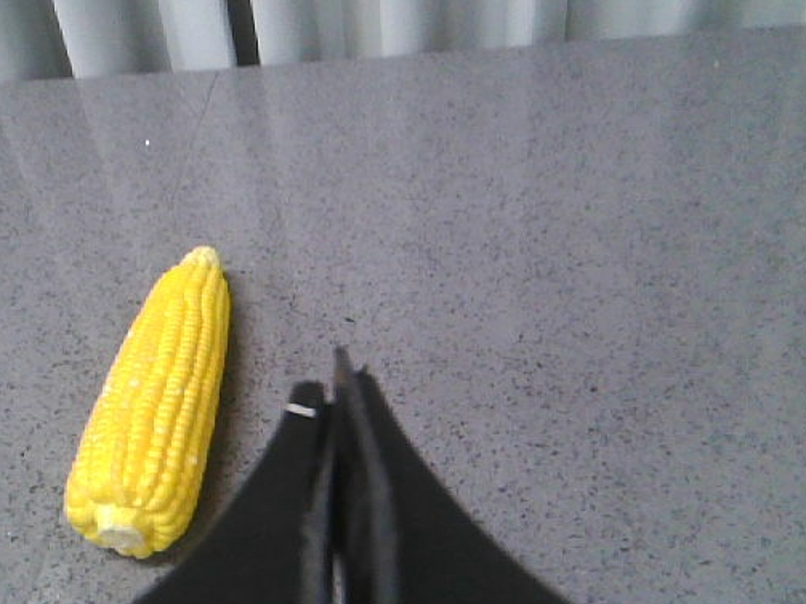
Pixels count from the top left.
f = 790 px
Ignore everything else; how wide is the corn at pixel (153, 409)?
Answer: 2.0 inches.
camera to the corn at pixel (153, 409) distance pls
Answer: 12.6 inches.
